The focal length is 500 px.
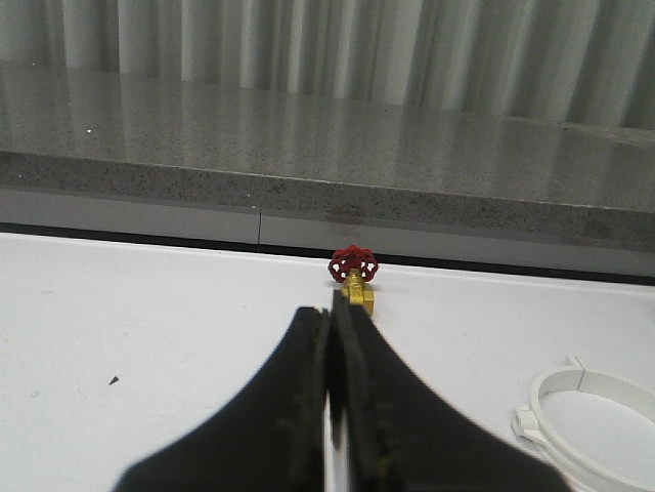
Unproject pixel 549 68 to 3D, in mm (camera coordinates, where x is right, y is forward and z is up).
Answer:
(488, 1118, 342)

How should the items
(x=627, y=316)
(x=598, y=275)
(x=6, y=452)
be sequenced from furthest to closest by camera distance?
(x=598, y=275), (x=627, y=316), (x=6, y=452)

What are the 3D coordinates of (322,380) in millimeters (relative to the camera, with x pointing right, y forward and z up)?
(-1, 90, -28)

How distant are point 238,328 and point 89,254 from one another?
0.695 feet

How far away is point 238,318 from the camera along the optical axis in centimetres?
46.5

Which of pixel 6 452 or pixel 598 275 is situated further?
pixel 598 275

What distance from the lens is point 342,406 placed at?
0.095m

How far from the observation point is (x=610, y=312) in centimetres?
54.3

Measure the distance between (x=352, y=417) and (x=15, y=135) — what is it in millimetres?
644

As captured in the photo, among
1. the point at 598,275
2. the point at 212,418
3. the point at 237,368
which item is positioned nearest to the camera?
the point at 212,418

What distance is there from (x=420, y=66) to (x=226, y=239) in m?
0.695

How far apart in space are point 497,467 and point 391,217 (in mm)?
517

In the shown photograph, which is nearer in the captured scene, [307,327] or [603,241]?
[307,327]

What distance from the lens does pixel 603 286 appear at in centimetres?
59.6

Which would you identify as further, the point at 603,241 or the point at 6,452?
the point at 603,241

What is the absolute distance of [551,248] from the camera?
1.957ft

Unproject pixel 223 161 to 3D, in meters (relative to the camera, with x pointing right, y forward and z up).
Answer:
(-0.121, 0.582, 0.072)

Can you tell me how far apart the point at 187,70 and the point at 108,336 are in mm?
802

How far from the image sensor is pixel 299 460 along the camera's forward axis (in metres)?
0.062

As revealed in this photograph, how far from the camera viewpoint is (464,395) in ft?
1.313

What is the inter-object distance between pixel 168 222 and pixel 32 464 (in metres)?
0.315

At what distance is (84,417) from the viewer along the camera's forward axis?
1.119 ft

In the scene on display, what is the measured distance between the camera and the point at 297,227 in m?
0.587
